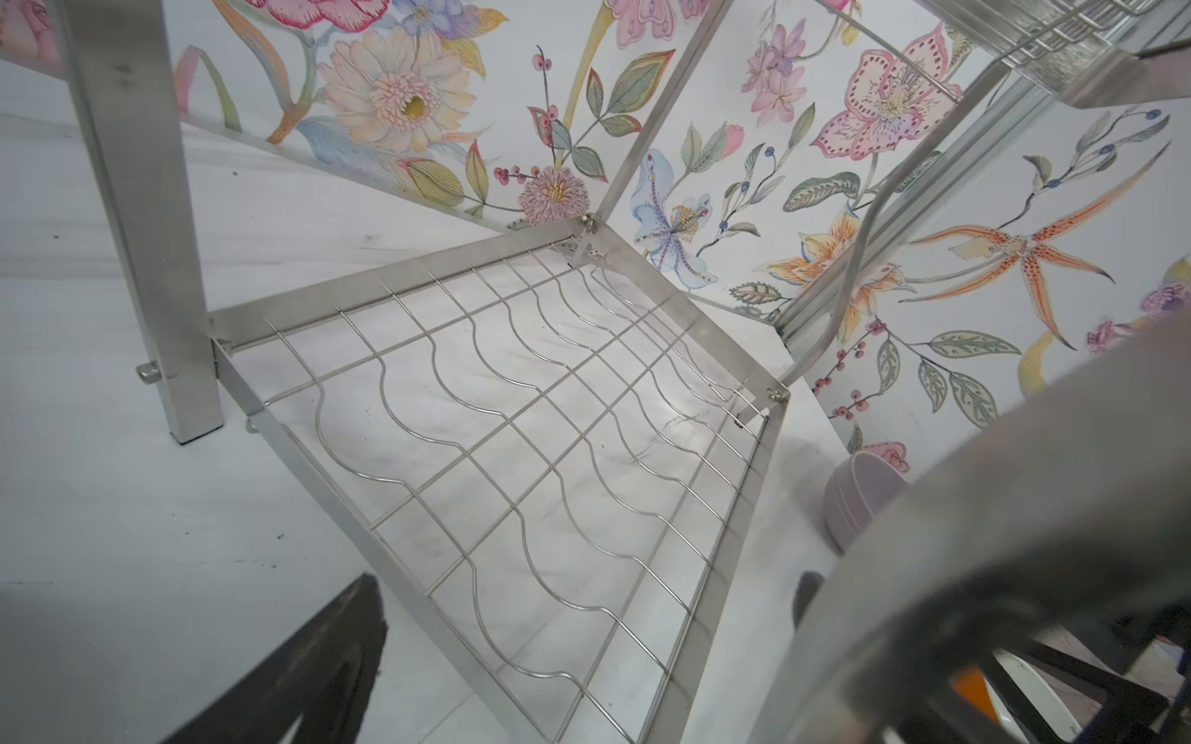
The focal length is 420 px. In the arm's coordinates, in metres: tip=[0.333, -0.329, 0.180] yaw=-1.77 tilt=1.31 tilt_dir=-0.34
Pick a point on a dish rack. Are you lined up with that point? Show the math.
Dish rack: at (506, 404)
Going straight down, the gripper lands at: (414, 723)
Error right in the image ≈ 0.015 m
Error up in the image ≈ 0.183 m
Image right, in the arm's axes = (cos(yaw), sin(yaw)) = (cos(-1.77), sin(-1.77)) = (-0.198, -0.980)
Image up, in the arm's axes = (-sin(yaw), cos(yaw)) = (0.980, -0.198)
Move = error right × image right + error up × image up = 0.015 × (-0.198, -0.980) + 0.183 × (0.980, -0.198) = (0.176, -0.051) m
New position = tip + move = (0.333, -0.329) + (0.176, -0.051) = (0.509, -0.380) m
Length of the move = √(0.176² + (-0.051)²) = 0.183 m
Lined up (within 0.02 m)? 0.183 ≥ 0.02, so no
